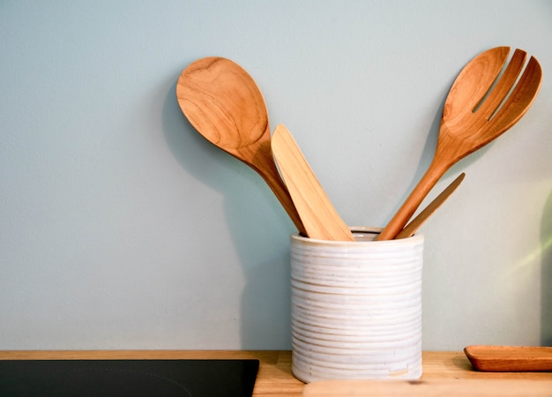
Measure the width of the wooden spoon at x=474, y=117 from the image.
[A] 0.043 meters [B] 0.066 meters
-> [B]
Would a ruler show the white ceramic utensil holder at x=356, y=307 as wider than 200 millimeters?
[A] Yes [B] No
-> [B]
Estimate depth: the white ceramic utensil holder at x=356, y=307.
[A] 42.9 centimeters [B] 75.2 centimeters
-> [B]
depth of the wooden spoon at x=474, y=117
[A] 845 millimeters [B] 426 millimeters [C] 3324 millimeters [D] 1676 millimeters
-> [A]
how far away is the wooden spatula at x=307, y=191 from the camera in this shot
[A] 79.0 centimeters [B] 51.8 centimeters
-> [A]
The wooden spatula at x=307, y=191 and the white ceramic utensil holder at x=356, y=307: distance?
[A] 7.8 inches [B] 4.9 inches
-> [B]
